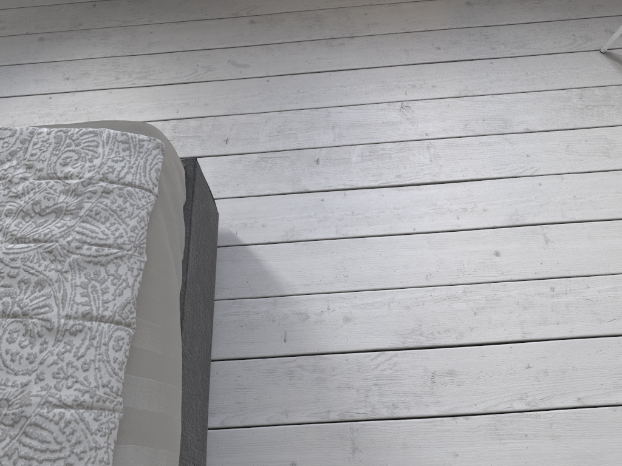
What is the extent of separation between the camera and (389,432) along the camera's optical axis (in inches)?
51.9

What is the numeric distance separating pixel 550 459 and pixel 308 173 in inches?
40.4

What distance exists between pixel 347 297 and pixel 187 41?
1.23 m

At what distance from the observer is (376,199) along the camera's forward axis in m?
1.66

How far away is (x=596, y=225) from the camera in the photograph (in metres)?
1.56

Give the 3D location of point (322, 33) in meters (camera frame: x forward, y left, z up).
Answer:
(2.05, -0.04, 0.75)

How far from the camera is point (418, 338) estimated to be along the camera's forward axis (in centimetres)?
143

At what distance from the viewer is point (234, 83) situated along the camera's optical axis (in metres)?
1.95

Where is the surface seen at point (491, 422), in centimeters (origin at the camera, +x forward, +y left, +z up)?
(131, -44, -47)

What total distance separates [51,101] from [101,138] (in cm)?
106

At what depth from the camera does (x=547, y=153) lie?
1703mm

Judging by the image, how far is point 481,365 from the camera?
138 cm

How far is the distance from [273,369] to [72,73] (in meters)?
1.39

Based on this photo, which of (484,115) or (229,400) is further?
(484,115)

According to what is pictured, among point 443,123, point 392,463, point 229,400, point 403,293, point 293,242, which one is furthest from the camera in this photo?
point 443,123

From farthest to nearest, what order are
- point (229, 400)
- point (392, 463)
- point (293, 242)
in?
point (293, 242) → point (229, 400) → point (392, 463)

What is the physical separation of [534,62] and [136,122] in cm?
142

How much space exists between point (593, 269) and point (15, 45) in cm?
222

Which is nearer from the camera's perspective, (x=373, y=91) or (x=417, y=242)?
(x=417, y=242)

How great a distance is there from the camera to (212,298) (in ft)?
4.79

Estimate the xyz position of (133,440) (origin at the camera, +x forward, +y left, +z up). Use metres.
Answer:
(0.87, 0.29, -0.34)

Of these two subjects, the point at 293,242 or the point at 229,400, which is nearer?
the point at 229,400

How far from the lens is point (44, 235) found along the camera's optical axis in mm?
955
